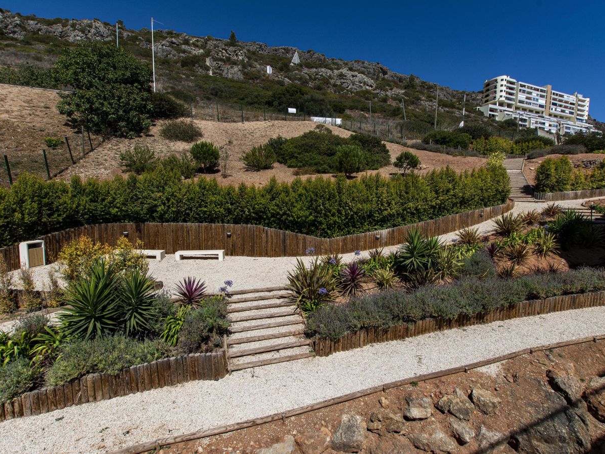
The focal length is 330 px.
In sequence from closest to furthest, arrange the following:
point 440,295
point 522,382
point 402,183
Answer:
point 522,382, point 440,295, point 402,183

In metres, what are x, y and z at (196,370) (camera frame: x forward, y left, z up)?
(5.50, 1.74, -2.35)

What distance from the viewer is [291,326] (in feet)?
23.6

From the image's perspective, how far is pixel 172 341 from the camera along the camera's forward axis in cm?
598

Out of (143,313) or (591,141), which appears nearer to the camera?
(143,313)

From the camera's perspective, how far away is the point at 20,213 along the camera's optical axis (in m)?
9.89

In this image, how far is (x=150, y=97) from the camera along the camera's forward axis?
90.4 ft

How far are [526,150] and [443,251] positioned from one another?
92.2ft

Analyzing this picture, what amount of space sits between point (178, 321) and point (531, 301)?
7.83 meters

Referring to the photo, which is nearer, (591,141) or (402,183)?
(402,183)

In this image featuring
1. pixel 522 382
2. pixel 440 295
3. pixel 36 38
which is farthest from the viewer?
pixel 36 38

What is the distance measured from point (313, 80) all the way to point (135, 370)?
231 ft

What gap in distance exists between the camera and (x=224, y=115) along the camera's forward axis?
31.6 meters

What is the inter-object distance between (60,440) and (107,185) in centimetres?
914

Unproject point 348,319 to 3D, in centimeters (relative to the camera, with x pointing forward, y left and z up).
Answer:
(643, -89, -178)

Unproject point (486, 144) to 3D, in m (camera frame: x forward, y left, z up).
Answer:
(31.16, -17.41, 7.80)

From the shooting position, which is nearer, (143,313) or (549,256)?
(143,313)

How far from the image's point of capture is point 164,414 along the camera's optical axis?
15.7 feet

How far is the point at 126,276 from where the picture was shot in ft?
21.5

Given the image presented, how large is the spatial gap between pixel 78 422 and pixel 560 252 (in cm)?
1299

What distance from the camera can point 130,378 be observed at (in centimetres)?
520

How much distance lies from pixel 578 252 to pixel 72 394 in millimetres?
13667

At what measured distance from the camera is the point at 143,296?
629 centimetres
